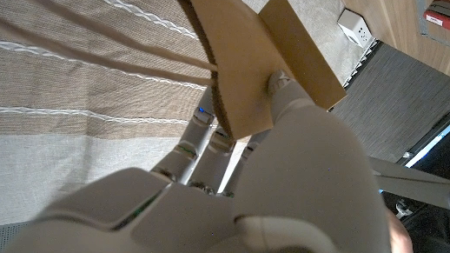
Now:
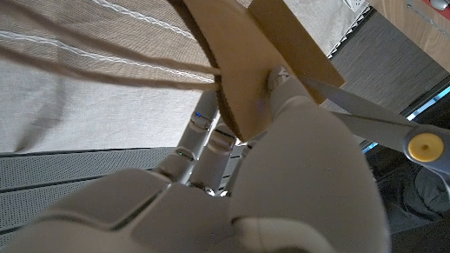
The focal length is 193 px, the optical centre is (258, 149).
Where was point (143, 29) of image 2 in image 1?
[165, 90]
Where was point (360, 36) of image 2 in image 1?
[367, 68]
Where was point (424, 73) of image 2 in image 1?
[441, 94]
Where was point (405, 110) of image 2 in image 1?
[429, 133]
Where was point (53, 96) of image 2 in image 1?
[80, 161]
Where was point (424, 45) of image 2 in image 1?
[445, 69]
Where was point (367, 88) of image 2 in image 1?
[382, 115]
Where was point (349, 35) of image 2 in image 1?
[359, 68]
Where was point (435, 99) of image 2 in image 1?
out of view
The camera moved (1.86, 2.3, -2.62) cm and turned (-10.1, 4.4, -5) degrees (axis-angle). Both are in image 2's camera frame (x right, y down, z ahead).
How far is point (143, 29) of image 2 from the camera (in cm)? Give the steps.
In image 1: (165, 90)
Lens distortion: small, but non-square pixels can throw off triangulation
Estimated depth ≈ 43.9 cm
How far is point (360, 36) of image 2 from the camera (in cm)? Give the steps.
In image 1: (367, 68)
Lens distortion: small, but non-square pixels can throw off triangulation
Estimated depth ≈ 188.6 cm
